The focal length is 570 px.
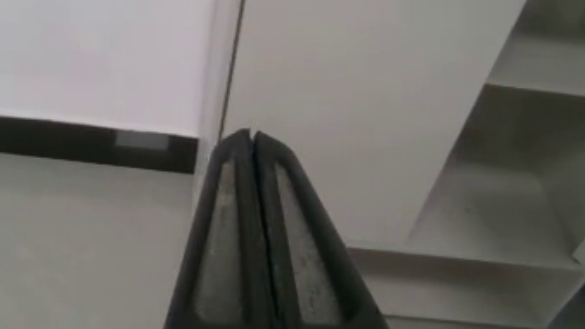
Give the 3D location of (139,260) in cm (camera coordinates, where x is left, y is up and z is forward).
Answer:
(19.8, -12.4, 70.3)

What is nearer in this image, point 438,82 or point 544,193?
point 438,82

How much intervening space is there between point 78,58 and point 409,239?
47.4cm

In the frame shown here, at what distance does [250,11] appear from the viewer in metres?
0.452

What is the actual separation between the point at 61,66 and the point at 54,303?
0.311 m

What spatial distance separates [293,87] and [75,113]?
39.8cm

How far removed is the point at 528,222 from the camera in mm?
732

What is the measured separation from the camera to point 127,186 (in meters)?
0.780

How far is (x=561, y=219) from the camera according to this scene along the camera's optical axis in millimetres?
737

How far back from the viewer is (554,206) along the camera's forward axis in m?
0.749

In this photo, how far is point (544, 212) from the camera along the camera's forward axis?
750 mm

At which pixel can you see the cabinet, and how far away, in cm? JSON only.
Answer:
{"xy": [398, 47], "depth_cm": 49.4}

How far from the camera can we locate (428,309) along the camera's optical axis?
0.763 m

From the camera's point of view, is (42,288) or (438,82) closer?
(438,82)

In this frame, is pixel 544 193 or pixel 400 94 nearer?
pixel 400 94

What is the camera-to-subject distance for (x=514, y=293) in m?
0.807

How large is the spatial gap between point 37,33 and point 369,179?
0.454 metres

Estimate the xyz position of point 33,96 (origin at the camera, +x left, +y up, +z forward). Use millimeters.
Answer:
(358, 95, 735)
